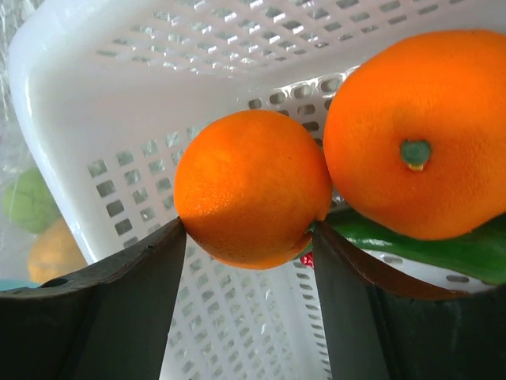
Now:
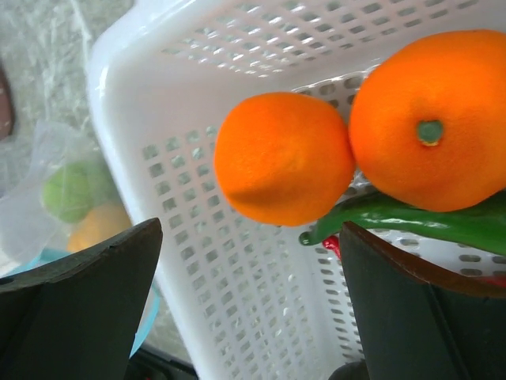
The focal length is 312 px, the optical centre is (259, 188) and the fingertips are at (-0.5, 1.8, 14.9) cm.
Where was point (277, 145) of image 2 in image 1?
[238, 169]
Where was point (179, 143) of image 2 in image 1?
[134, 156]
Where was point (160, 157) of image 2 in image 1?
[111, 174]
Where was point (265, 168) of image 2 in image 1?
[223, 193]
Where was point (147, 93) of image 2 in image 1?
[88, 101]
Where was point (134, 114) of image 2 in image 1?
[74, 125]
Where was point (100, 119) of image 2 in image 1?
[30, 132]
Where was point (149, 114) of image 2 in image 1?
[93, 124]
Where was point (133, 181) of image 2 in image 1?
[76, 202]
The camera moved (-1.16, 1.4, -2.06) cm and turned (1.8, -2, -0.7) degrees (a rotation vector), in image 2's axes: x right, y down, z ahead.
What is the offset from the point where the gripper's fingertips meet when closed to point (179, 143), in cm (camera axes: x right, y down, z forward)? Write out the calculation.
Match in image 1: (134, 156)
Lens distortion: small
With the camera's turn undone = (134, 156) rotated by (-1.8, 2, 0.7) degrees = (147, 165)
Shift in x = 147 - 179 = -32 px
Pixels from centre = 147 - 259 = -112 px
Depth = (focal length · move right - pixels from centre · move ahead) / shift = (312 · (-1.16) - (-112) · (-2.06)) / (-32) = (-361.92 - 230.72) / (-32) = -592.64 / (-32) = 18.5 cm
Right of the camera = (x - centre x) · depth / focal length = (179 - 259) · 18.5 / 312 = -4.7 cm
Down from the camera = (y - centre y) · depth / focal length = (143 - 188) · 18.5 / 312 = -2.7 cm
Offset = (right, down, depth) - fingertips = (-4.7, -2.7, 18.5) - (-0.5, 1.8, 14.9) = (-4.2, -4.5, 3.6) cm
Would the fingertips close on that exact spot? no
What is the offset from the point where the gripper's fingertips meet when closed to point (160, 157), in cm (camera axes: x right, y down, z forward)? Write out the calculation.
Match in image 1: (111, 174)
Lens distortion: small
With the camera's turn undone = (111, 174) rotated by (-1.8, 2, 0.7) degrees = (124, 182)
Shift in x = 124 - 160 = -36 px
Pixels from centre = 124 - 259 = -135 px
Depth = (focal length · move right - pixels from centre · move ahead) / shift = (312 · (-1.16) - (-135) · (-2.06)) / (-36) = (-361.92 - 278.1) / (-36) = -640.02 / (-36) = 17.8 cm
Right of the camera = (x - centre x) · depth / focal length = (160 - 259) · 17.8 / 312 = -5.6 cm
Down from the camera = (y - centre y) · depth / focal length = (157 - 188) · 17.8 / 312 = -1.8 cm
Offset = (right, down, depth) - fingertips = (-5.6, -1.8, 17.8) - (-0.5, 1.8, 14.9) = (-5.1, -3.6, 2.9) cm
Would the fingertips close on that exact spot? no
